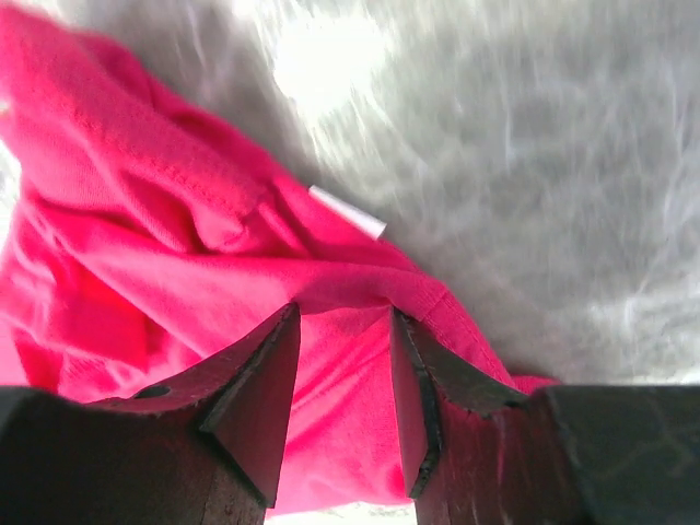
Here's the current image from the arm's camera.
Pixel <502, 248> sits 0.128 metres from the camera.
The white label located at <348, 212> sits 0.135 metres from the camera.
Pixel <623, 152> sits 0.105 metres from the camera.
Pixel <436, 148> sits 0.117 metres from the camera.
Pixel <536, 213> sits 0.119 metres from the camera.
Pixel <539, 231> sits 0.122 metres from the camera.
